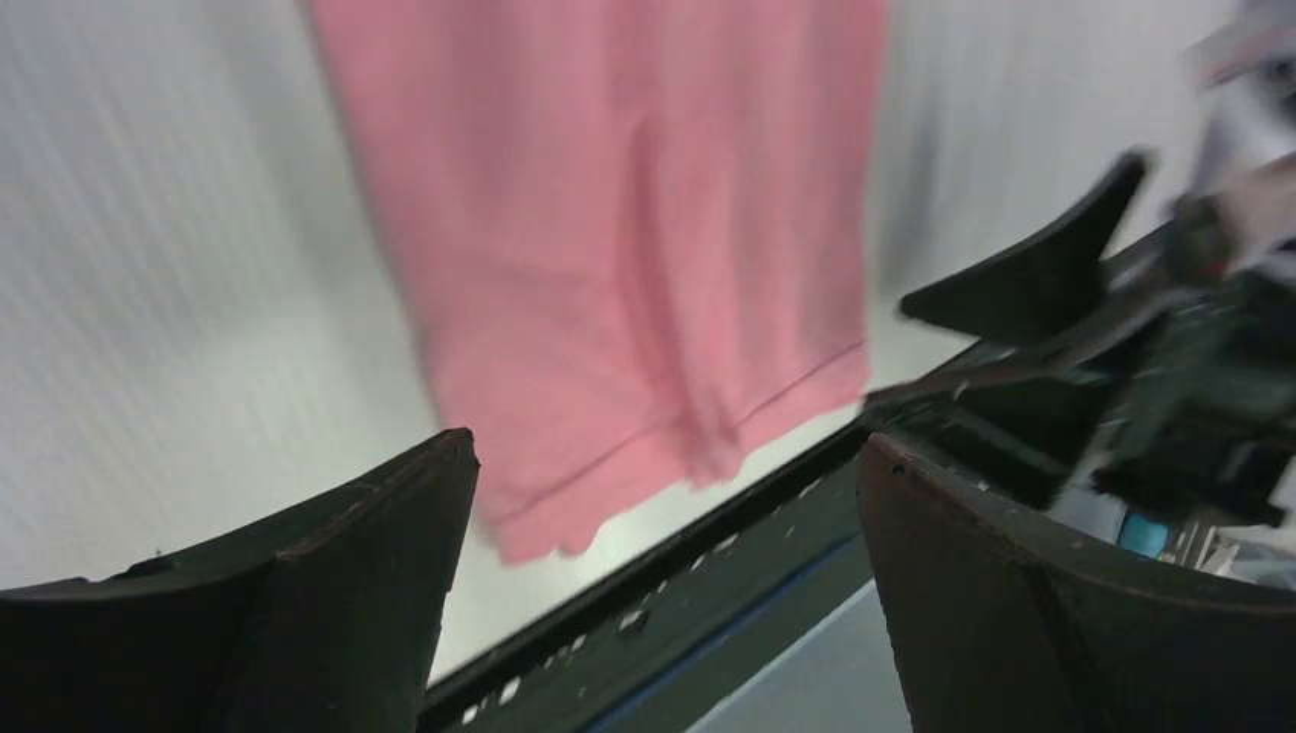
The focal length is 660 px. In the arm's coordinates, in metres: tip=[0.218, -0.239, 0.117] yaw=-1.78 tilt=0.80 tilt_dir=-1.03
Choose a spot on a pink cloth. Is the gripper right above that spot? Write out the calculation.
Pink cloth: pixel (609, 144)
Going straight down, the gripper lands at: (484, 340)
Error right in the image: about 0.048 m
Error up in the image: about 0.062 m
Image right, in the arm's axes = (cos(yaw), sin(yaw)) = (cos(-1.78), sin(-1.78)) = (-0.208, -0.978)
Image up, in the arm's axes = (-sin(yaw), cos(yaw)) = (0.978, -0.208)
Move = error right * image right + error up * image up = 0.048 * (-0.208, -0.978) + 0.062 * (0.978, -0.208) = (0.051, -0.060) m
Target = tip + move = (0.218, -0.239) + (0.051, -0.060) = (0.269, -0.299) m
Length of the move = sqrt(0.051^2 + (-0.060)^2) = 0.079 m
Lined up (within 0.02 m)? 0.079 >= 0.02, so no
